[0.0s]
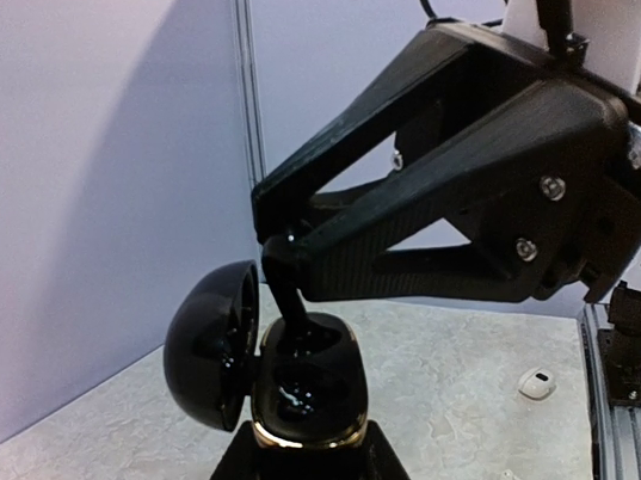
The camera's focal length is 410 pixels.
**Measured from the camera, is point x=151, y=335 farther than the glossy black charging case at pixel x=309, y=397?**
Yes.

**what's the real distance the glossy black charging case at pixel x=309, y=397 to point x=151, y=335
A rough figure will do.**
Roughly 28 in.

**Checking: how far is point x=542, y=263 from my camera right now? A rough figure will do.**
Roughly 4 in.

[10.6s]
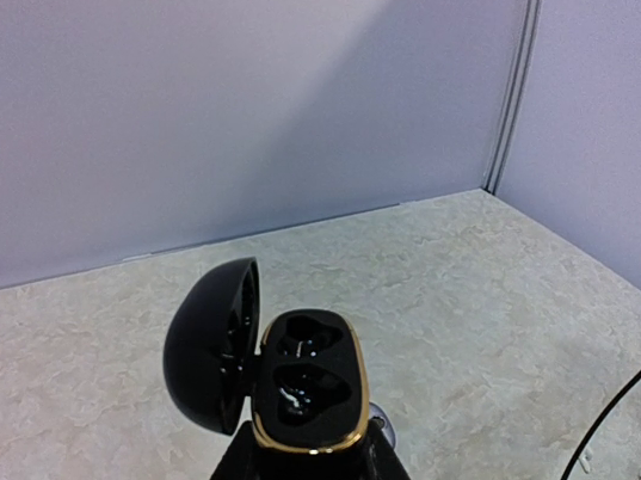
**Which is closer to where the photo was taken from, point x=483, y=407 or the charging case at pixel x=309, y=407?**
The charging case at pixel x=309, y=407.

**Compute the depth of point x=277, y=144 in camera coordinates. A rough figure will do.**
Roughly 23 in.

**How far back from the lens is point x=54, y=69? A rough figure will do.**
Roughly 15 in.

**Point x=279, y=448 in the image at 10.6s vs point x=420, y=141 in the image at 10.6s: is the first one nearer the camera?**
Yes.

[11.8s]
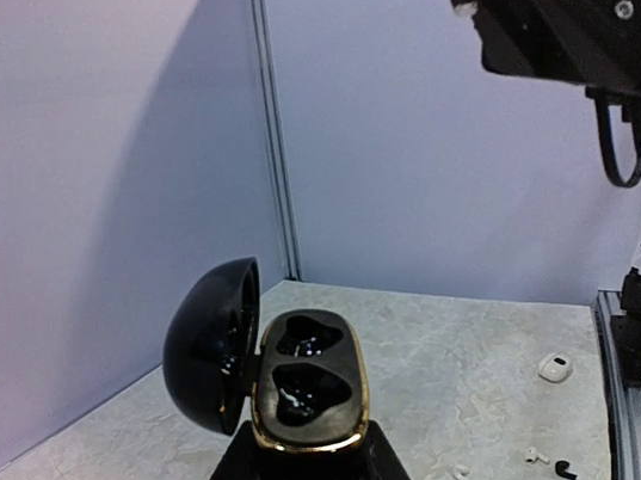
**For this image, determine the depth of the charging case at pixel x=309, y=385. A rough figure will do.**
Roughly 3 in.

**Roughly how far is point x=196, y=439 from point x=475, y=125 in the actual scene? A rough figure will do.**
Roughly 28 in.

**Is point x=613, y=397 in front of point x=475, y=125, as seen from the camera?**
Yes.

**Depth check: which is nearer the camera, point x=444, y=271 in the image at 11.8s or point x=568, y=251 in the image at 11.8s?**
Point x=568, y=251 in the image at 11.8s.

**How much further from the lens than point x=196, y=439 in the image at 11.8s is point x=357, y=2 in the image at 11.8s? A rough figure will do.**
Roughly 11 in.

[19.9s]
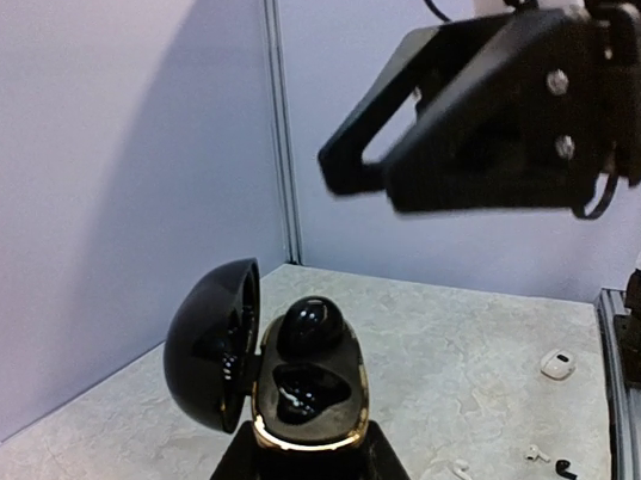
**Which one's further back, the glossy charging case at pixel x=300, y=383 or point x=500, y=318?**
Point x=500, y=318.

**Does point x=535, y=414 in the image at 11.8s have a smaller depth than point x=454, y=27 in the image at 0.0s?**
No.

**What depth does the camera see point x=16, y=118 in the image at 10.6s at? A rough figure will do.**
Roughly 15 in.

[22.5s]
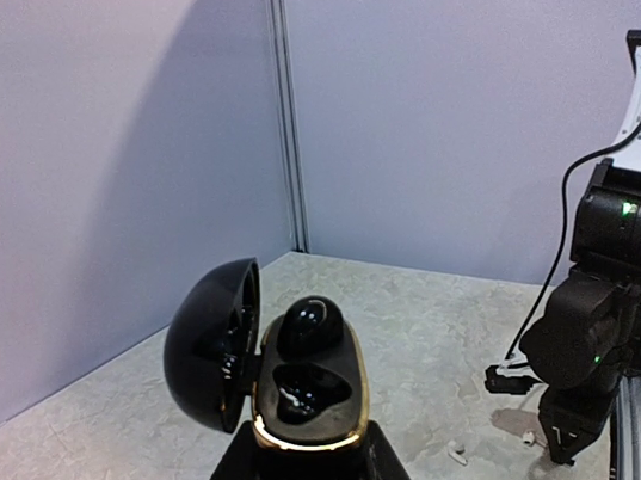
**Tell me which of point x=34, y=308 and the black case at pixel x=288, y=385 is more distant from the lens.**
Point x=34, y=308.

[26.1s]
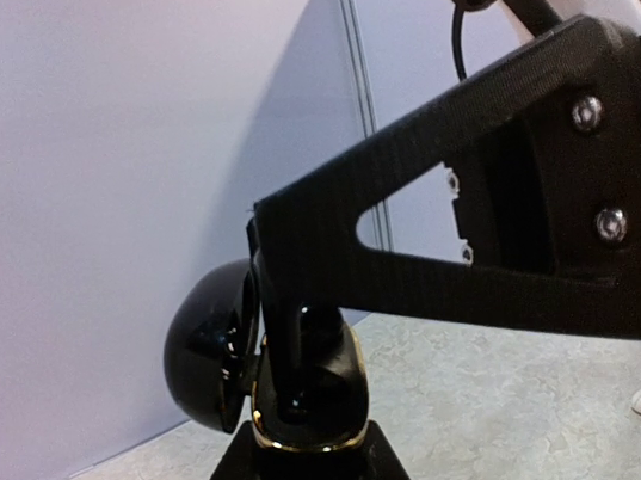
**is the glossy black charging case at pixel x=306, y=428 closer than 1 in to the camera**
No.

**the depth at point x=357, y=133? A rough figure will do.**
Roughly 38 in.

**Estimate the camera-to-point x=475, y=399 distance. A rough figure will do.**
Roughly 22 in.

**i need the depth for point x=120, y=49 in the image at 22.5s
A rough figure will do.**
Roughly 22 in.

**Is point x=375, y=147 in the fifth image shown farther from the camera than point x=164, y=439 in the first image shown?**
Yes.

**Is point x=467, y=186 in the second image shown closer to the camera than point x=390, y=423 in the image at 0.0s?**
No.

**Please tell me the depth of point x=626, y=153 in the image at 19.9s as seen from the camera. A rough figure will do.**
Roughly 4 in.

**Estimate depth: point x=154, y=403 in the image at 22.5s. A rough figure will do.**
Roughly 19 in.

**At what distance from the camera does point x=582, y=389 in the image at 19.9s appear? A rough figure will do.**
Roughly 18 in.

